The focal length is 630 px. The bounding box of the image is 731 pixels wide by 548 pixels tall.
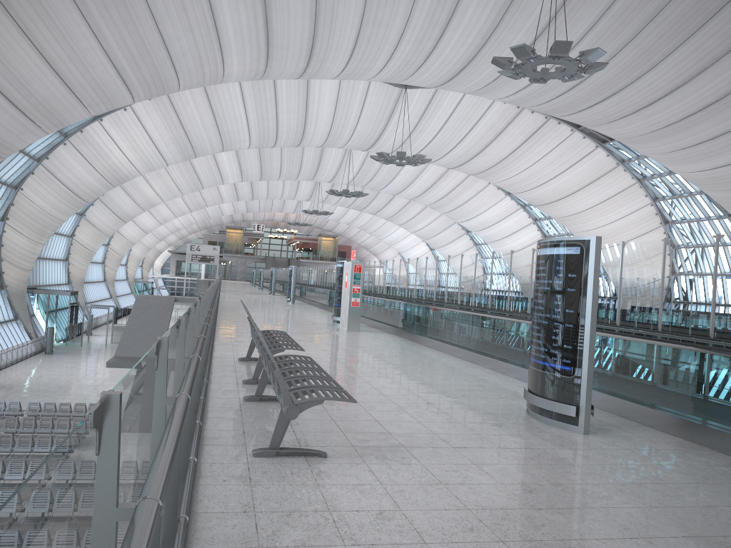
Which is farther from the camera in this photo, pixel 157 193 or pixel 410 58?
pixel 157 193

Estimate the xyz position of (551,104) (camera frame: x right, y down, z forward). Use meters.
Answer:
(9.99, -9.11, 34.01)

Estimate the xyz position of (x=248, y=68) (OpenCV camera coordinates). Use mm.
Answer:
(-5438, -9505, 29319)

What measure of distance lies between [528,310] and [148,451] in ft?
37.4

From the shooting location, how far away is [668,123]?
1281 inches

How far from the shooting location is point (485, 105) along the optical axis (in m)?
43.2

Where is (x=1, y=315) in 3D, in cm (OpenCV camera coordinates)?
(-2328, 263, 4053)

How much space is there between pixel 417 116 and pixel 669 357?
39.7 m

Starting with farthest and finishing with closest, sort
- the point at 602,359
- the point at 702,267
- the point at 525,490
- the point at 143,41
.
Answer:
the point at 143,41 > the point at 702,267 > the point at 602,359 > the point at 525,490

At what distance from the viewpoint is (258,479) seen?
13.1 ft

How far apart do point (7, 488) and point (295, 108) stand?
31537 millimetres

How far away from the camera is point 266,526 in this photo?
326cm

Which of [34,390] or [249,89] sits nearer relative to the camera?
[34,390]

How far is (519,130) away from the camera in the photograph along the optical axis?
45042mm

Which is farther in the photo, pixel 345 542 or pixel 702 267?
pixel 702 267

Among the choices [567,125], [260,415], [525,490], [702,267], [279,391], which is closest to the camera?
[525,490]

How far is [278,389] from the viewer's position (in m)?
4.76

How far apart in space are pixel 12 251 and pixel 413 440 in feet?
143

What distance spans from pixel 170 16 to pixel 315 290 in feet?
44.9

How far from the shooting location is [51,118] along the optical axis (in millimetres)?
26931

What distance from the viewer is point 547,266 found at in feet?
21.3

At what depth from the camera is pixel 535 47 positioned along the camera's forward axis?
28.5 metres

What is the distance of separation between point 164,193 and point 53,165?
856 inches
